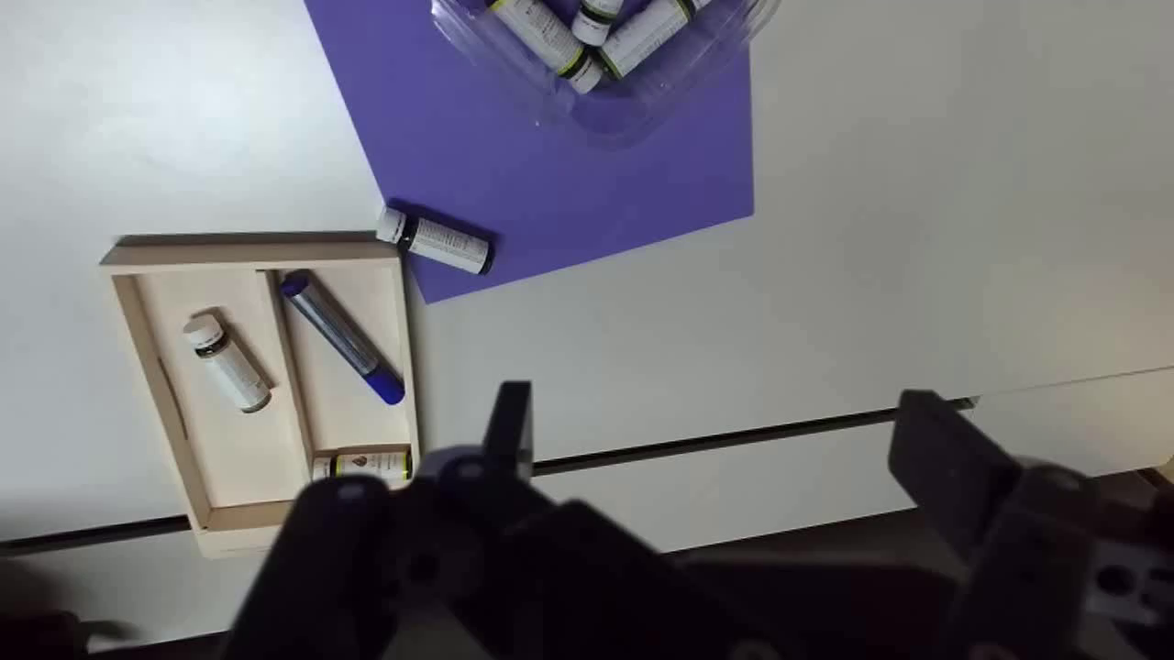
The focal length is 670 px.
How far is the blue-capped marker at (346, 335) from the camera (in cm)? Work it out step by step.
True size ≈ 13.1 cm
Opposite edges: (288, 274), (404, 396)
Size in pixels = √((404 - 288)² + (396 - 274)²) = 168 px
Distance from the camera = focal length · true size / size in pixels = 670 · 13.1 / 168 = 52.2 cm
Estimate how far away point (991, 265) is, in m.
0.60
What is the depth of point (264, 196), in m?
0.44
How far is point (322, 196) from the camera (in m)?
0.45
